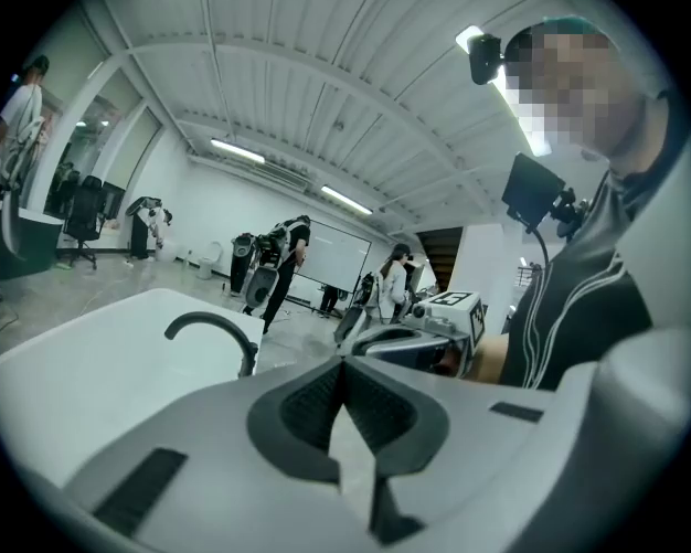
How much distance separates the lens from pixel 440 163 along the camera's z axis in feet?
5.849

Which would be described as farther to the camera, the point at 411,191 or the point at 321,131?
the point at 411,191

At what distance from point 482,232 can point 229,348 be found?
3543 millimetres

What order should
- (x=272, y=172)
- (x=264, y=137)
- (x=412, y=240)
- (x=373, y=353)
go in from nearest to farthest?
(x=373, y=353)
(x=264, y=137)
(x=272, y=172)
(x=412, y=240)

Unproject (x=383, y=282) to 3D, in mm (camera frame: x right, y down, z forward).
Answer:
(401, 59, 1725)

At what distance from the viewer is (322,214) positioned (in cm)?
412.5

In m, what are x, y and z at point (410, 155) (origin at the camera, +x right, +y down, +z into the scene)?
(0.875, -1.636, 1.863)

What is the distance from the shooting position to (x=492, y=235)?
7.028 ft

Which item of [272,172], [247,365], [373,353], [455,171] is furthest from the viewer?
[272,172]

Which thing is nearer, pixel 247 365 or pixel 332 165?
pixel 247 365

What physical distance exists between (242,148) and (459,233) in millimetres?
4435

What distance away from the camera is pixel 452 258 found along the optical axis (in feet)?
11.879

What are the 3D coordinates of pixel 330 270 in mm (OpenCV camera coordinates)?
(-231, -85, 2557)

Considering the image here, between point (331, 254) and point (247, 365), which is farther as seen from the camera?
point (331, 254)

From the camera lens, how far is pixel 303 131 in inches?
78.19

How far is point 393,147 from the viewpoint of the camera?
183.8 cm

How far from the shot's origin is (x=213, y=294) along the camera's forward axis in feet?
7.910

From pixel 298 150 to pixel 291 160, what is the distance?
0.518m

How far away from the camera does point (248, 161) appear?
9.717ft

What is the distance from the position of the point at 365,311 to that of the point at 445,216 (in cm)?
241.6

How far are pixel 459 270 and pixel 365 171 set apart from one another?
234.1 cm

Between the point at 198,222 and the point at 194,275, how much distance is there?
53.12 inches

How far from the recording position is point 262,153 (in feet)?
9.106
